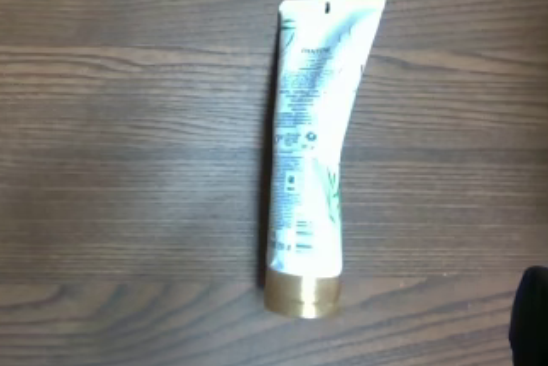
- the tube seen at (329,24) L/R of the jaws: right
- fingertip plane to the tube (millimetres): 288
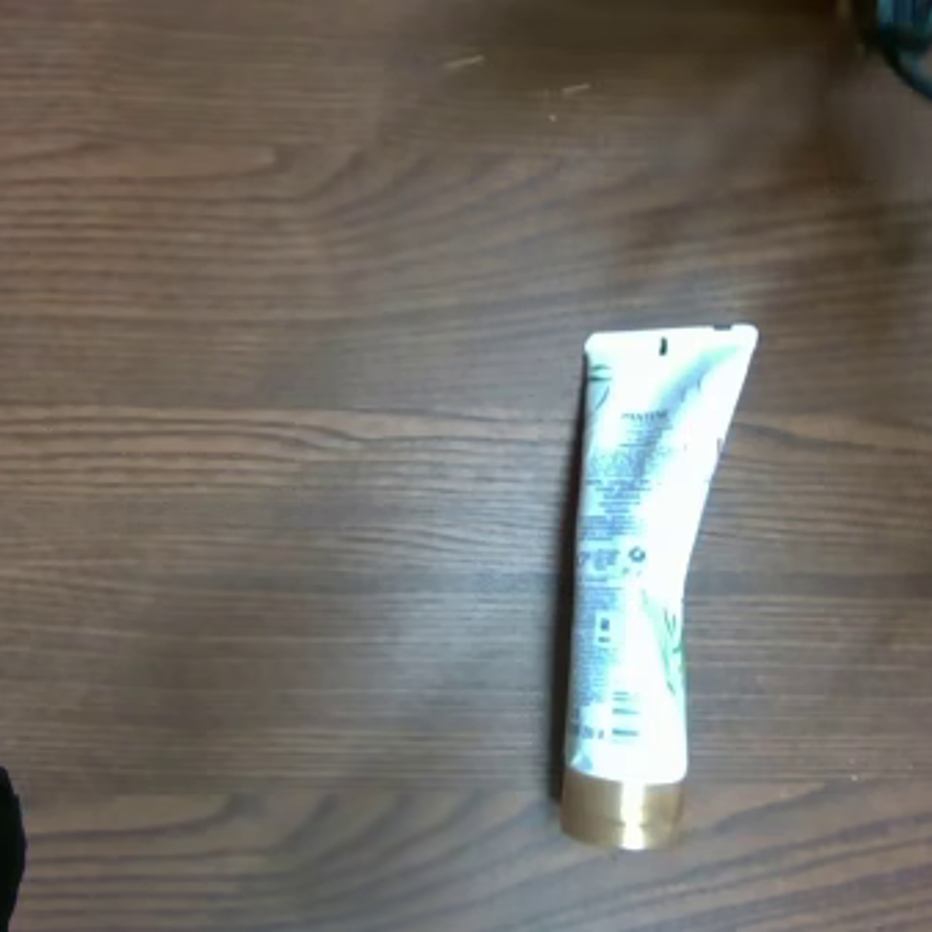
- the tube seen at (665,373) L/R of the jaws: right
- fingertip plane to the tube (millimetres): 288
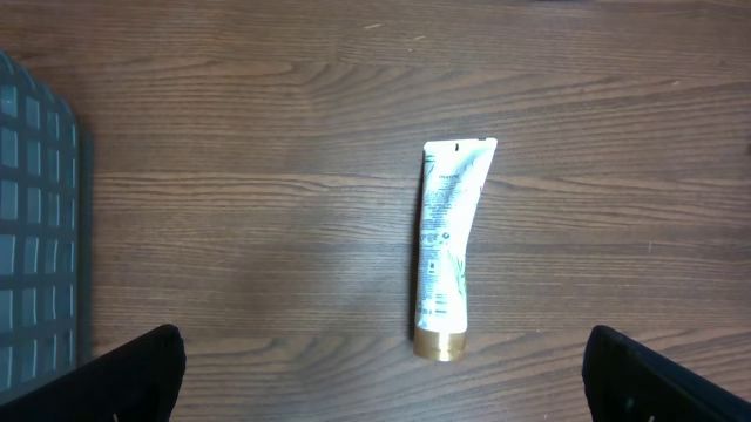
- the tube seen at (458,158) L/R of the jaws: right
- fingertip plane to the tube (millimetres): 288
